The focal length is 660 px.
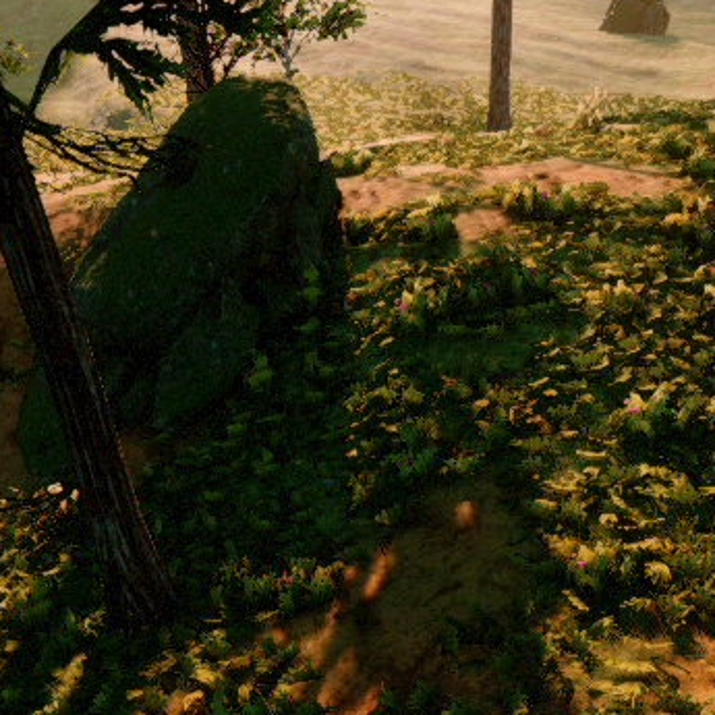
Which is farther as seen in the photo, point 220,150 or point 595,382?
point 220,150

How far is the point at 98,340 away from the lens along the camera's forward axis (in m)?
9.67

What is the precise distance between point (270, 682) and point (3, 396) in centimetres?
747

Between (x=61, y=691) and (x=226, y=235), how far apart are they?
20.4ft

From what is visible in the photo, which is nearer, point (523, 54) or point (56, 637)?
point (56, 637)

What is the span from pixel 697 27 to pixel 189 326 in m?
65.9

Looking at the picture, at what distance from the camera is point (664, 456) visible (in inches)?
252

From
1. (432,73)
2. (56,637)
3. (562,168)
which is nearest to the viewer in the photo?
(56,637)

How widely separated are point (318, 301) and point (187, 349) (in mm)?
1937

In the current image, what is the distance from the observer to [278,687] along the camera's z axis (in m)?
4.77

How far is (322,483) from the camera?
727 cm

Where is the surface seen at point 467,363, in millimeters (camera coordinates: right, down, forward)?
(1178, 129, 7822)

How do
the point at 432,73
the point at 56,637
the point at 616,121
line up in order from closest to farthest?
the point at 56,637 < the point at 616,121 < the point at 432,73

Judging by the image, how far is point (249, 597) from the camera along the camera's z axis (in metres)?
5.77

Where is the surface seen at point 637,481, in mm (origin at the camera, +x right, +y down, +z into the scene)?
(2351, 1114, 6004)

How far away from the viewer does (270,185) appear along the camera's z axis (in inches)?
369

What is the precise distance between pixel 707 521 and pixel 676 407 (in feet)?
4.75

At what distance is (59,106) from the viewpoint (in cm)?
3718

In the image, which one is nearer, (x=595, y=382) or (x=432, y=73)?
(x=595, y=382)

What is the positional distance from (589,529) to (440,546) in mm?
1224

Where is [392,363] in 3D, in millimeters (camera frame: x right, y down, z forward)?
(379, 128, 8365)

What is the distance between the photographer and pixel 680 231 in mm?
9403

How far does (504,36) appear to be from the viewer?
2461 centimetres
